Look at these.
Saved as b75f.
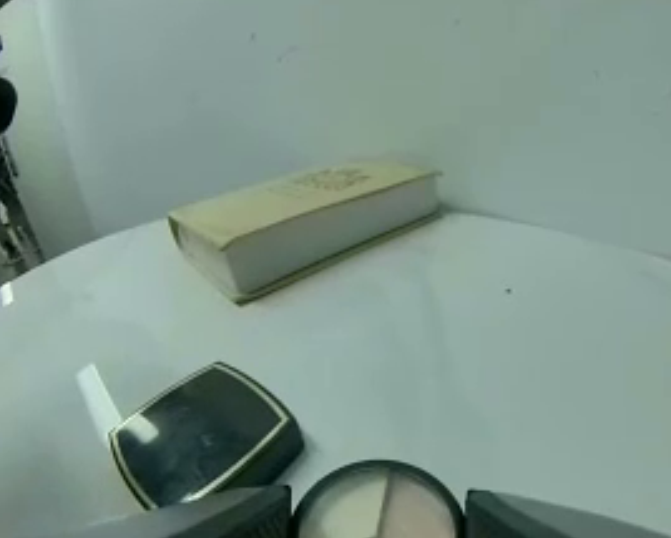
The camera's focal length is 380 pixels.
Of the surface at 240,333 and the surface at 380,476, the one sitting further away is the surface at 240,333.
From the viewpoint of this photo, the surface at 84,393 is 0.210m away.
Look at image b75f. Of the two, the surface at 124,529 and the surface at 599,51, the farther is the surface at 599,51.
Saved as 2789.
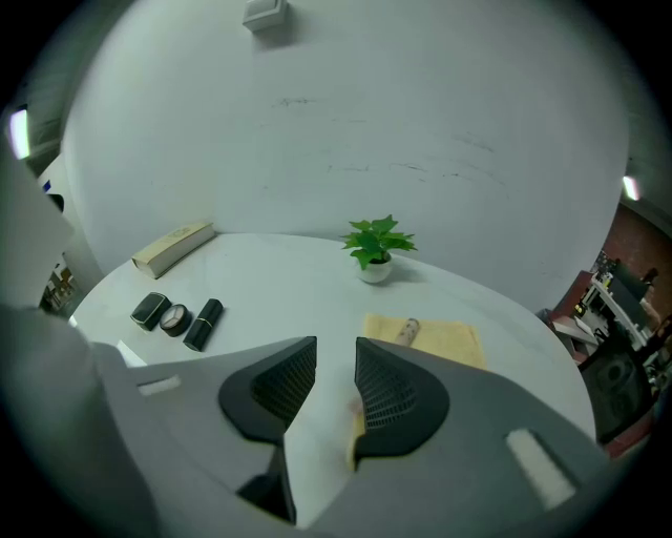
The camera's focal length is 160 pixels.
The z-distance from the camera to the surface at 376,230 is 0.235m.
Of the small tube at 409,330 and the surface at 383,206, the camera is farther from the surface at 383,206.
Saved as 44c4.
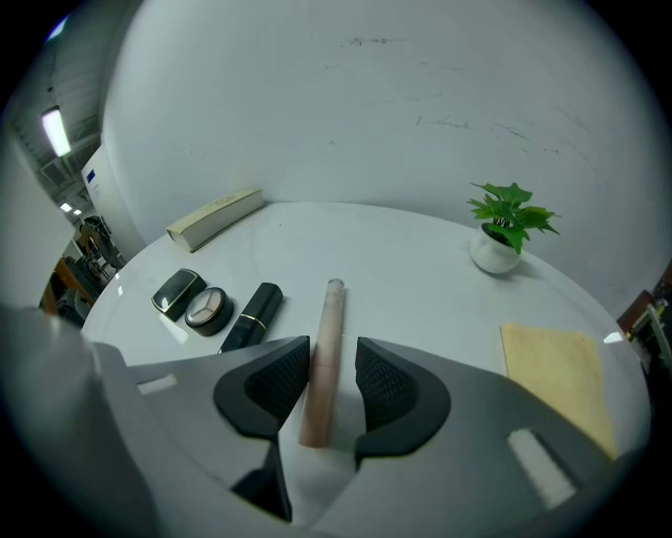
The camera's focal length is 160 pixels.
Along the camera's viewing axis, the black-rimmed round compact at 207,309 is 0.126m out.
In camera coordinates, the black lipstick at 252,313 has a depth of 0.116m.
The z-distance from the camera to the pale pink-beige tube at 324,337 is 0.113m.
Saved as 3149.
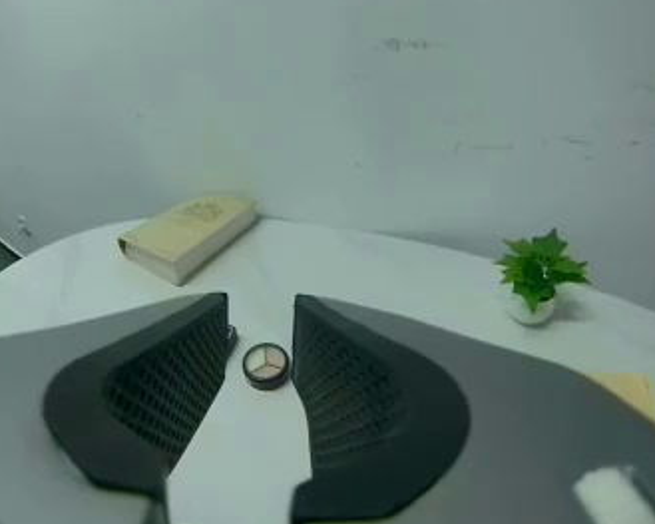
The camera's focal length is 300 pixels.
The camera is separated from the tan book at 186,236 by 0.464m.
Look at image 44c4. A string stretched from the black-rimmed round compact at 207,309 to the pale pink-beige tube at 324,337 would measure 0.118m.
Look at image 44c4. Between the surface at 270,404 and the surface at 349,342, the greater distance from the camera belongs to the surface at 349,342.
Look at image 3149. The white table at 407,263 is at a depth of 0.488m.
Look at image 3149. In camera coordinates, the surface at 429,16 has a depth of 0.327m.
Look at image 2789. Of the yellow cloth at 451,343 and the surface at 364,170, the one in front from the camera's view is the yellow cloth at 451,343.
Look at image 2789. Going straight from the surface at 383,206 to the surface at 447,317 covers 0.275m.
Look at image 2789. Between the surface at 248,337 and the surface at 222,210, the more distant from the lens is the surface at 222,210.
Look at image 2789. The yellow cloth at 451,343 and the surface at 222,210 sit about 0.593m from each other.
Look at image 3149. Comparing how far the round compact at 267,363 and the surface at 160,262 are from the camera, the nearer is the round compact at 267,363.
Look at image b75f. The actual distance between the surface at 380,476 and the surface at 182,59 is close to 0.825m.
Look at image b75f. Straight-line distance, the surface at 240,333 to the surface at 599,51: 0.325m.
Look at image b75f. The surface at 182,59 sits 0.694m from the camera.
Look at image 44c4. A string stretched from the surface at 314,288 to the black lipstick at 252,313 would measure 0.064m.
